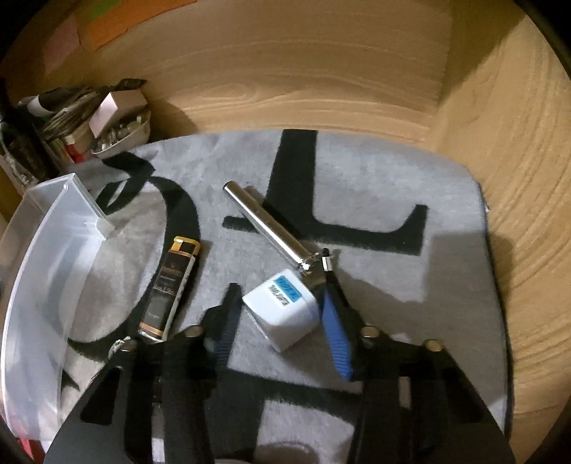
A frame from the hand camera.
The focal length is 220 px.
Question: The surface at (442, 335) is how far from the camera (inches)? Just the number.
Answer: 4.4

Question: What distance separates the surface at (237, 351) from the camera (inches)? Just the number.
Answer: 4.7

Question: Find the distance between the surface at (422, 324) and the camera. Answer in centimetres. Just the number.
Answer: 11.9

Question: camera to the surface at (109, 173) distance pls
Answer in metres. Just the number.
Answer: 0.232

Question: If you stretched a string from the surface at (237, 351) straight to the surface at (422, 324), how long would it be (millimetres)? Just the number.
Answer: 123

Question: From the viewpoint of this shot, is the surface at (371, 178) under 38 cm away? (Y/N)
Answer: Y

